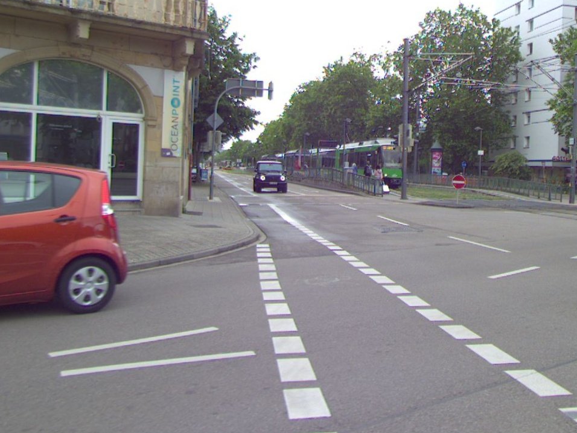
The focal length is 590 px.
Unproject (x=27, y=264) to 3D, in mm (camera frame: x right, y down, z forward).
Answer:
(-2588, 442, 6206)

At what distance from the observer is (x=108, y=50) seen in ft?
49.0

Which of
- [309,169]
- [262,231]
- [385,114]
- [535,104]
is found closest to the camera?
[262,231]

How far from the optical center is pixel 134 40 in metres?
15.3

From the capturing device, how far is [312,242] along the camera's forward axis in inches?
458

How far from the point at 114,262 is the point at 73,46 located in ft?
31.3

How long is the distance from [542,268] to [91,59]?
38.2 feet

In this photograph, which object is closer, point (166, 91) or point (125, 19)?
point (125, 19)

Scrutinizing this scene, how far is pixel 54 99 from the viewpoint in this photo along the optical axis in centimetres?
1456

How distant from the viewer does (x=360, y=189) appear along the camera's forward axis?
3387cm

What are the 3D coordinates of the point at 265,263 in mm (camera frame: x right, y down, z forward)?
(-340, 671, 9215)

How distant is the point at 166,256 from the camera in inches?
280

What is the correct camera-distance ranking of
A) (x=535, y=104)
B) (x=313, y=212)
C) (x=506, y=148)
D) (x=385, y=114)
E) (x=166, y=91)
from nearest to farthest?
(x=166, y=91) → (x=313, y=212) → (x=506, y=148) → (x=535, y=104) → (x=385, y=114)

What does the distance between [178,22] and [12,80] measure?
4.03m

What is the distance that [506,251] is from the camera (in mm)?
10465

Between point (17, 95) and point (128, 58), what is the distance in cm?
273

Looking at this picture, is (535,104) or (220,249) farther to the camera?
(535,104)

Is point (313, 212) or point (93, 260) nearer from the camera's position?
point (93, 260)

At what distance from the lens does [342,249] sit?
10534 millimetres

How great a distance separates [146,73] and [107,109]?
1.34m

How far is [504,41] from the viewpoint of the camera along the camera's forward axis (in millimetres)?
66230

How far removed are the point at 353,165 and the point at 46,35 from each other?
29.6 m

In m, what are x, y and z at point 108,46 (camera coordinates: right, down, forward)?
(-4.46, -4.10, 14.93)
